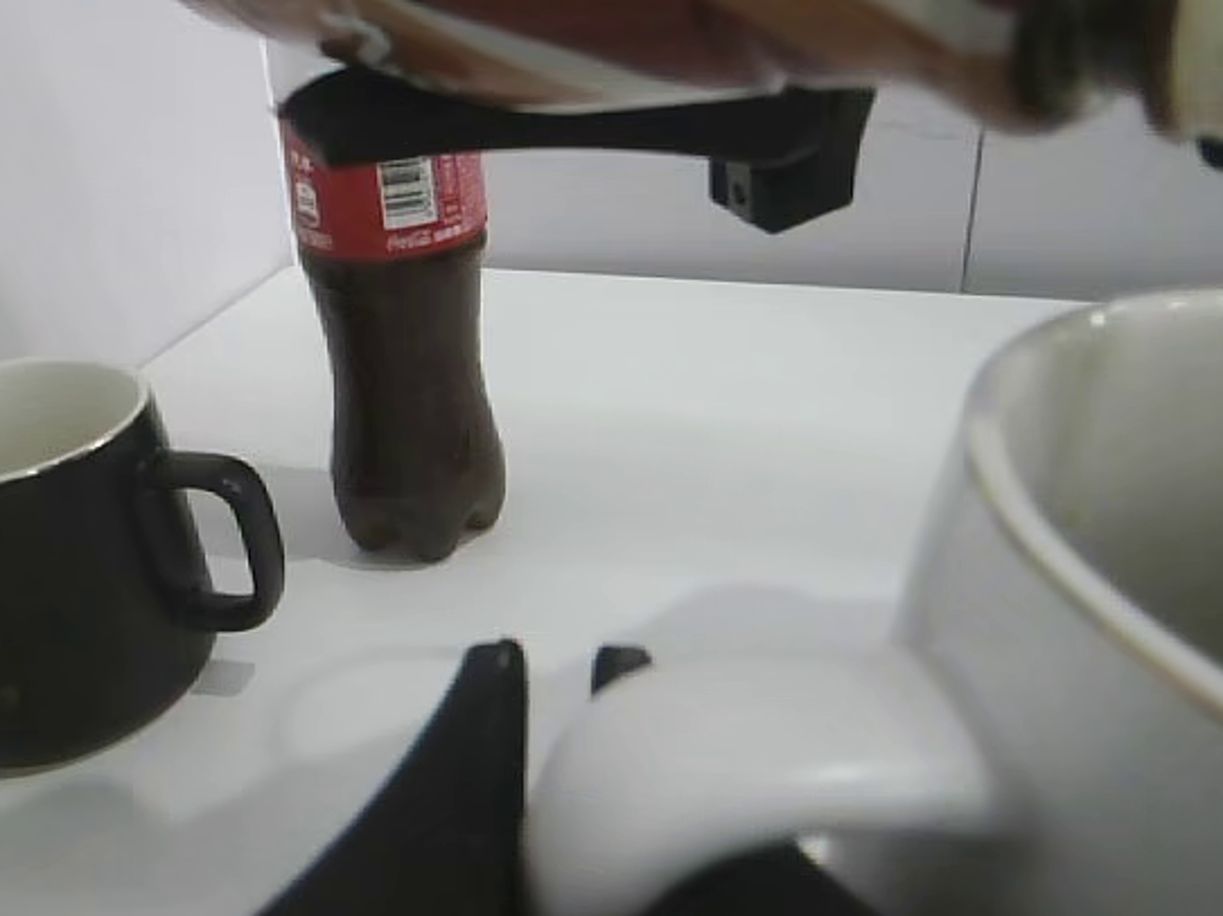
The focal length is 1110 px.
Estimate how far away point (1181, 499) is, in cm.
10.5
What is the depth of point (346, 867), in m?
0.08
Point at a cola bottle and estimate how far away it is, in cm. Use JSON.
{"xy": [400, 355], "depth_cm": 35.3}
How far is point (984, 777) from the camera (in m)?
0.07
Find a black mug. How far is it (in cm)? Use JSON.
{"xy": [14, 567], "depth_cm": 28.2}
